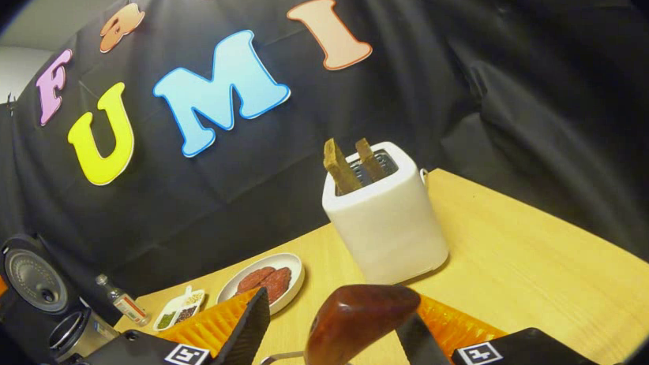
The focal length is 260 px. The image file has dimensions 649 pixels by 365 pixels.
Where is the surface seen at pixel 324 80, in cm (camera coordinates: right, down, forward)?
(0.0, -33.3, 67.7)

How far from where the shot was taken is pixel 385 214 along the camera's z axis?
0.905 ft

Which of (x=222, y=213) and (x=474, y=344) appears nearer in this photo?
(x=474, y=344)

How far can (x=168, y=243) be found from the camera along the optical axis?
0.674m

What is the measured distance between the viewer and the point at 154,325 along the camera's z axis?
43.4 centimetres

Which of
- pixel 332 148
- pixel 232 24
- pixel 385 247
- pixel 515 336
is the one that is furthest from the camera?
pixel 232 24

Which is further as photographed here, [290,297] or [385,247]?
[290,297]

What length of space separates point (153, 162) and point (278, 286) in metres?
0.552

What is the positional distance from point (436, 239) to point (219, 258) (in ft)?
2.136

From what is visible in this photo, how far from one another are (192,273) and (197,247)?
0.115 metres

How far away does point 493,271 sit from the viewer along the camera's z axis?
24.9 cm

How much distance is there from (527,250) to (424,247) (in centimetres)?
14.8

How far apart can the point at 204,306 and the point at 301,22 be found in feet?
3.066

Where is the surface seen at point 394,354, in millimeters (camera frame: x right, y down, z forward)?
(75, 214, 210)

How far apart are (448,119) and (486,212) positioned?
438mm

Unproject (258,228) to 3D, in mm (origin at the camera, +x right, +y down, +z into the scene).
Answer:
(-193, 151, 711)

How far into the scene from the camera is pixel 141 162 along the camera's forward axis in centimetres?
62.2

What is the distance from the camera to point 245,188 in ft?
2.255

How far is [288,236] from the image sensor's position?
72.8 centimetres

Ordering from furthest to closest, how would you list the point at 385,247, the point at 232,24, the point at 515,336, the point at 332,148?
the point at 232,24 → the point at 332,148 → the point at 385,247 → the point at 515,336

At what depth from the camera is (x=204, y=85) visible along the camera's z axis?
0.625m

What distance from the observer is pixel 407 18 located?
614 millimetres

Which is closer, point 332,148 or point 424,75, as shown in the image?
point 332,148
